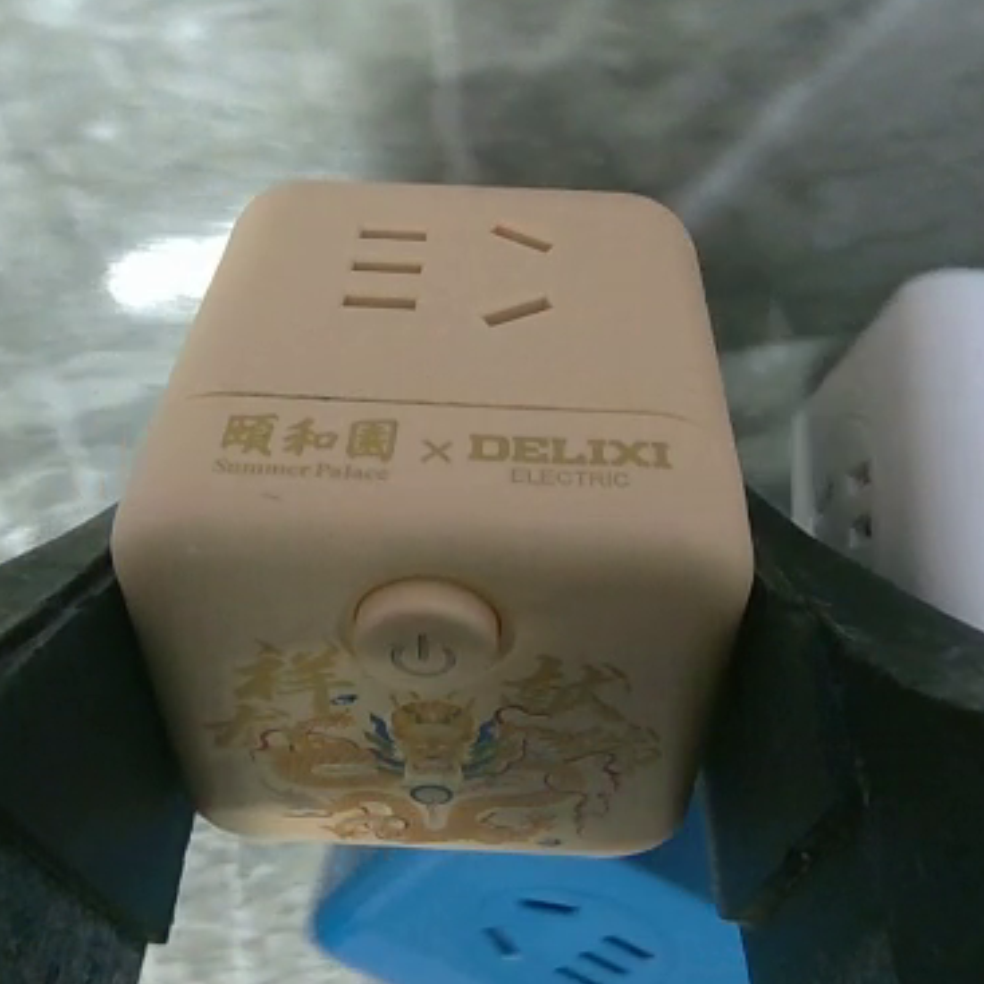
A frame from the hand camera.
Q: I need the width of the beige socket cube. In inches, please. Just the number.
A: 2.2
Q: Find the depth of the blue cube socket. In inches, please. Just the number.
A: 6.1
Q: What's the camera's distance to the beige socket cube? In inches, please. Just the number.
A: 3.6
